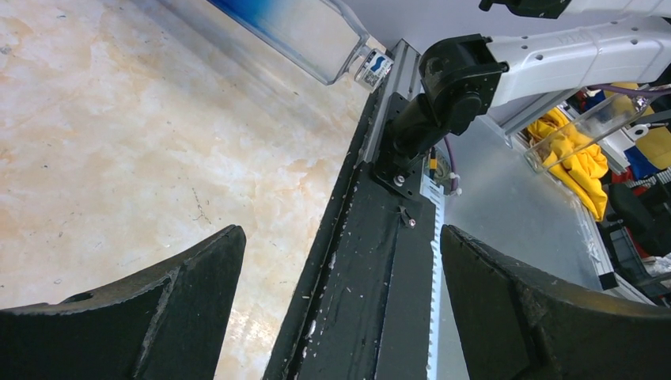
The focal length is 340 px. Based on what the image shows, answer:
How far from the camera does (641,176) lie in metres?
1.353

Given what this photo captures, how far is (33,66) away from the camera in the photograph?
24.3 cm

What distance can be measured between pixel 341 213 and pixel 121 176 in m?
0.191

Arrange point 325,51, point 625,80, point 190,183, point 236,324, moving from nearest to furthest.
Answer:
1. point 236,324
2. point 190,183
3. point 325,51
4. point 625,80

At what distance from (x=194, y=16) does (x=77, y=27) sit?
11.9cm

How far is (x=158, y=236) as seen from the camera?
0.763ft

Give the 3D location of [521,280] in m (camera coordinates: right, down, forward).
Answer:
(0.045, 0.023, 0.086)

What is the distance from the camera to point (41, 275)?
0.187 m

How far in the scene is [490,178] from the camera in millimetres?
575

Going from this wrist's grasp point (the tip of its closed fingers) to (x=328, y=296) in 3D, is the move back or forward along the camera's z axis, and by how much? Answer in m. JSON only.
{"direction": "forward", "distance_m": 0.134}

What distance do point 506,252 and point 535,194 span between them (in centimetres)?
23.6

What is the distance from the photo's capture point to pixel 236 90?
348 millimetres

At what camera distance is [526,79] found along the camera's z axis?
14.03 inches

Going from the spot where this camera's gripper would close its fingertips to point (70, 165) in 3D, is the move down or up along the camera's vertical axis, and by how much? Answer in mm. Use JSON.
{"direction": "up", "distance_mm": 35}

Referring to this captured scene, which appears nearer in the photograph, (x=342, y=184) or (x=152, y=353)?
(x=152, y=353)

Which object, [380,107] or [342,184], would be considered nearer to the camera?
[342,184]

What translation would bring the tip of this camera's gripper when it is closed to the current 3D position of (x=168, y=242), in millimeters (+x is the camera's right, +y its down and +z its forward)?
(-119, 17, 85)

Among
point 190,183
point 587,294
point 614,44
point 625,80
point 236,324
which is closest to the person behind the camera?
point 587,294

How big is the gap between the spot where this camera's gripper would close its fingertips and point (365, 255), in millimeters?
186

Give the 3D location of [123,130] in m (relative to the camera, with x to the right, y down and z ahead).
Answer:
(-0.165, -0.045, 0.257)

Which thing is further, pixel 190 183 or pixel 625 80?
pixel 625 80

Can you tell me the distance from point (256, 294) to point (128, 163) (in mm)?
133

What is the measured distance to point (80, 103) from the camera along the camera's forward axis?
0.815 feet

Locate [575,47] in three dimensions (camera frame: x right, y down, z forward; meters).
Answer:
(0.242, -0.147, 0.349)

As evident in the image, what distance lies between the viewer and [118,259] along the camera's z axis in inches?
8.35

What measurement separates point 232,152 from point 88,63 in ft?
0.421
